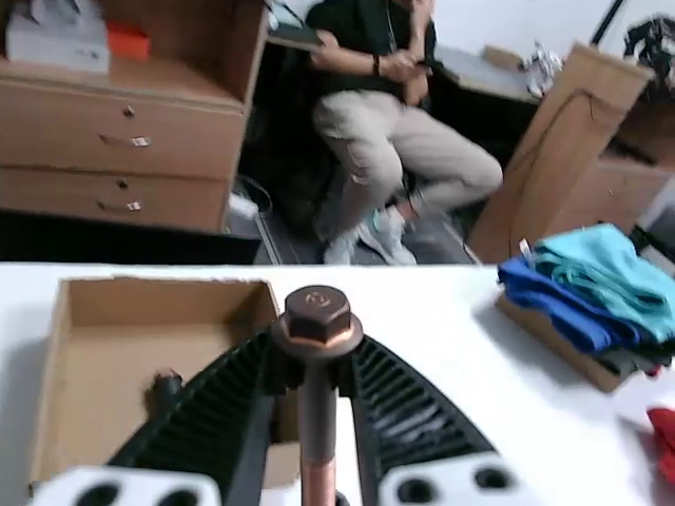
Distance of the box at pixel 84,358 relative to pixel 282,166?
~186.0 centimeters
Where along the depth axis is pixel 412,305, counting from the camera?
~51.6 centimeters
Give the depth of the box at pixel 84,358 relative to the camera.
~34.8 centimeters
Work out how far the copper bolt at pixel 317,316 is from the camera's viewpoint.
~11.3 centimeters
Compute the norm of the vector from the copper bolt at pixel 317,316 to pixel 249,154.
~210.4 centimeters
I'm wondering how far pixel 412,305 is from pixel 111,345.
~29.6 centimeters
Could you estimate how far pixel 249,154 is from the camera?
~212.9 centimeters
